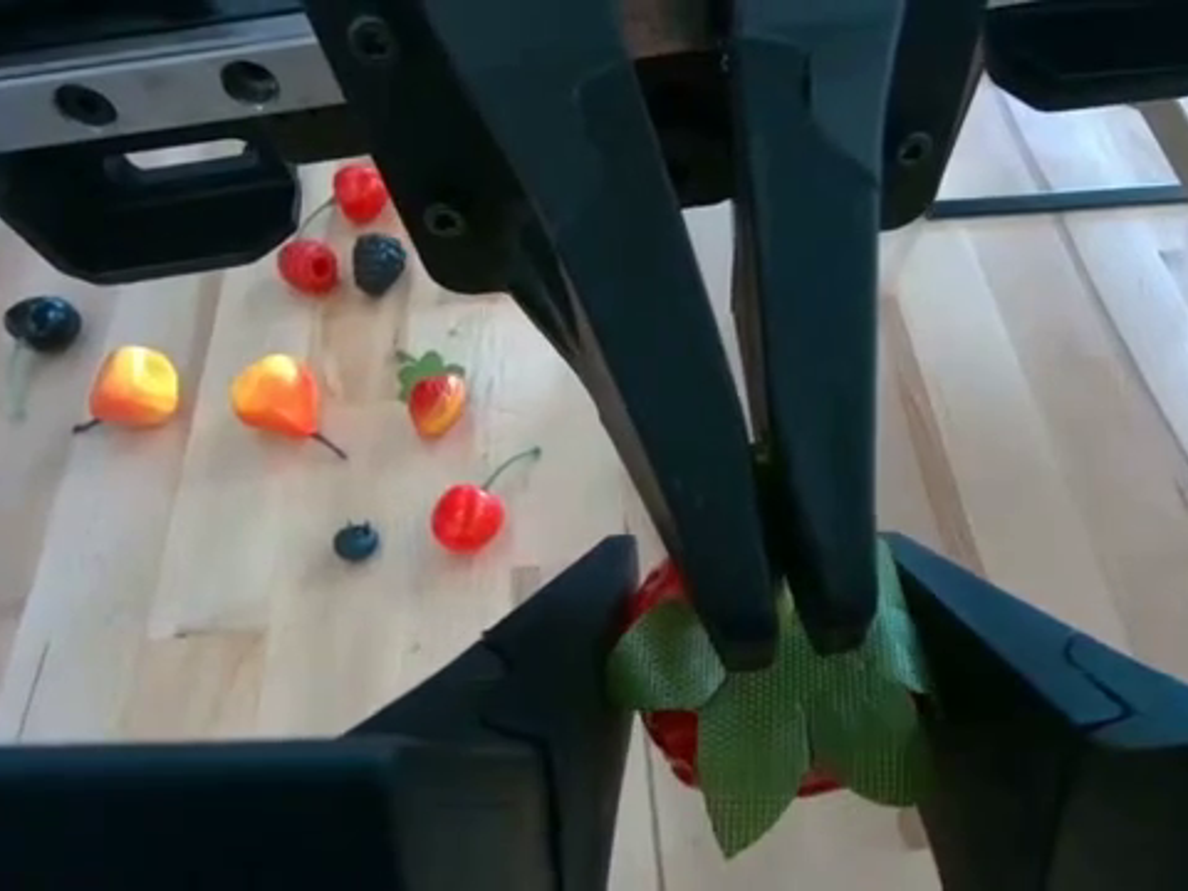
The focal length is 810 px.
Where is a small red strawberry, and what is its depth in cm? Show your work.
Location: (770, 726)
Opposite edges: (650, 733), (921, 655)
Size in the image = sqrt((921 - 650)^2 + (733 - 655)^2) = 282 px
Actual size ≈ 2.8 cm
Distance = focal length * actual size / size in the image = 810 * 2.8 / 282 = 8.0 cm
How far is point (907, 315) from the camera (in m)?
0.359
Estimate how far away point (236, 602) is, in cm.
29.2
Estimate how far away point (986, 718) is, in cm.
7.5
